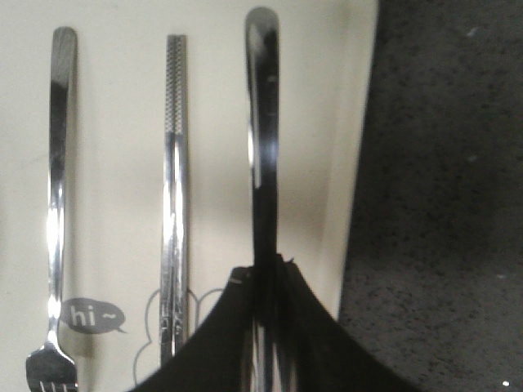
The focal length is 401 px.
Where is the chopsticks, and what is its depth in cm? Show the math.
Location: (175, 205)
Opposite edges: (164, 199), (189, 199)
Size in pixels = 189 - 164 = 25 px
True size ≈ 1.1 cm
Distance = focal length · true size / size in pixels = 401 · 1.1 / 25 = 17.6 cm
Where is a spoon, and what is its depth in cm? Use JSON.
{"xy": [263, 122], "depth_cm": 11.3}
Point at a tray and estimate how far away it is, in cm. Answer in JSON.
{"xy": [355, 147], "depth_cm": 17.5}
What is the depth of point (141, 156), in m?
0.178
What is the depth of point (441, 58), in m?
0.168
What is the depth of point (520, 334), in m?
0.186
